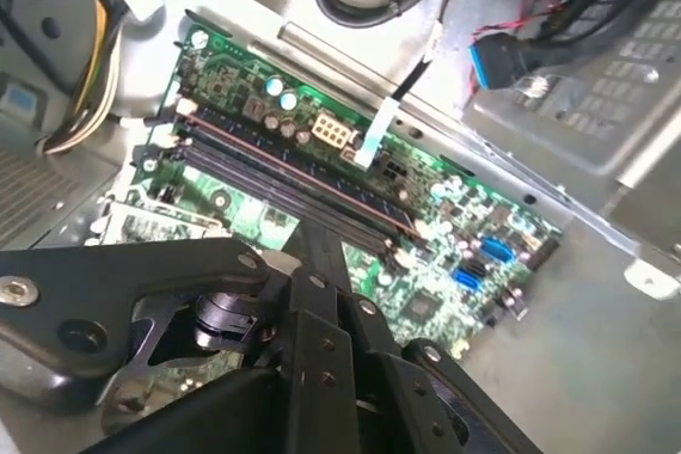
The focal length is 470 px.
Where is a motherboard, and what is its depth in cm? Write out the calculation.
Pixel: (446, 252)
Edge pixels: (164, 137), (525, 290)
Apparent span = √((525 - 164)² + (290 - 137)²) = 392 px
Real span ≈ 23.5 cm
Distance from the camera = focal length × real span / apparent span = 470 × 23.5 / 392 = 28.2 cm
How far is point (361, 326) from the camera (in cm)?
11.2
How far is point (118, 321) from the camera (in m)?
0.075
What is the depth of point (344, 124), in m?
0.247
